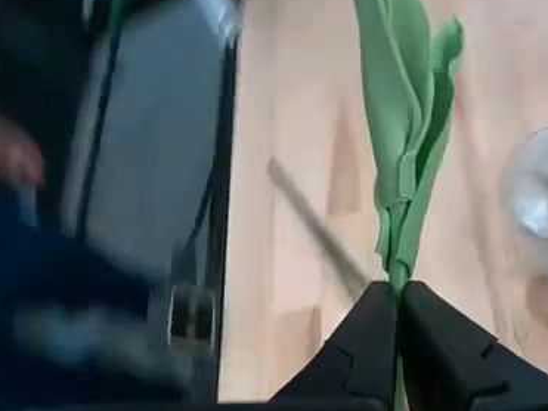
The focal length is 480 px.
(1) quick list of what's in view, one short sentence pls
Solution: I can see black gripper fingers, some folded fabric-like material, a wooden surface, a thin grey stick-like item, a clear shiny object at the right edge and a blurry dark area on the left.
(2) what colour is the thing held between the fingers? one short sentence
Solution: It's green.
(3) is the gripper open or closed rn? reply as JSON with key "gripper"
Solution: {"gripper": "closed"}
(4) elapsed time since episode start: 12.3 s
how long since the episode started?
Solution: 12.3 s
(5) What is the depth value of the spot at (395,268)? (in inches) Digits only.
Solution: 4.0
(6) depth check: pixel (185,139) beyond pixel (135,55)? (Y/N)
Solution: N.
